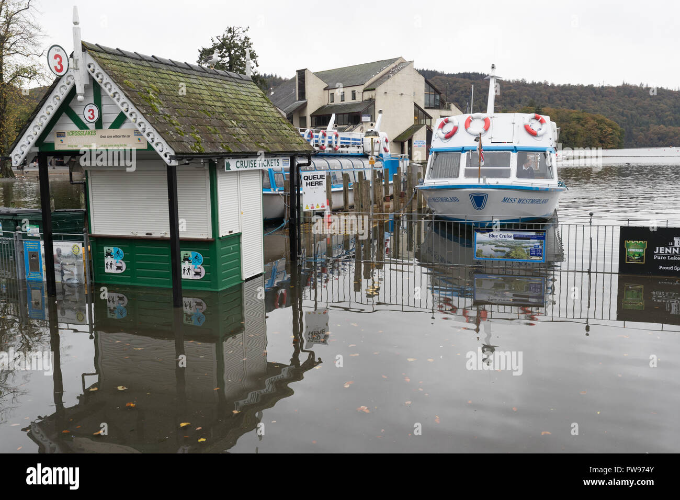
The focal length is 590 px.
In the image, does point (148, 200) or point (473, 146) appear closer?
point (148, 200)

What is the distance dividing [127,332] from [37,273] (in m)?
5.38

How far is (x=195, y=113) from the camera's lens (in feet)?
41.5

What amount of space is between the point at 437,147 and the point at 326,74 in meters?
55.3

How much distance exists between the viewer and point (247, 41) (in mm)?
48250

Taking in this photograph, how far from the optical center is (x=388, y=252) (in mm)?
19109

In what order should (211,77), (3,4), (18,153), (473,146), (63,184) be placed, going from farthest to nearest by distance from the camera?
(63,184) → (3,4) → (473,146) → (211,77) → (18,153)

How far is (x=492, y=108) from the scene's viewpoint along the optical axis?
26.3 metres

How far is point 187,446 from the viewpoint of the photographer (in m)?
6.36

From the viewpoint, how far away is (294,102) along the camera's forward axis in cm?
6738

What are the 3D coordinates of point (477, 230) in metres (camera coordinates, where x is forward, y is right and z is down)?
(15.87, 3.67, -0.52)

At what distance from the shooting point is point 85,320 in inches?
441

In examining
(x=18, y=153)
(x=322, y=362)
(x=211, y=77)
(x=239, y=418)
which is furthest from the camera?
(x=211, y=77)

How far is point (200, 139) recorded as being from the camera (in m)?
11.9

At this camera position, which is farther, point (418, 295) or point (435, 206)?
point (435, 206)

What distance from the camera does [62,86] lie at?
1158 cm

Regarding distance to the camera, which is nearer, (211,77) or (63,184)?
(211,77)

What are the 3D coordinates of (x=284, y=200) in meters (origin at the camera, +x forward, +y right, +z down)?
(26.38, -2.47, -2.22)

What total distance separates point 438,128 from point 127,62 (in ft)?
44.5

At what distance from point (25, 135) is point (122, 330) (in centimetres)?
480

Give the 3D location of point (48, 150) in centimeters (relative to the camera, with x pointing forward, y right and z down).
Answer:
(1233, -604, -207)

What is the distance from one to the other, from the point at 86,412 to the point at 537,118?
18782mm

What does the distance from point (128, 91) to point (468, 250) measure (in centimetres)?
1178
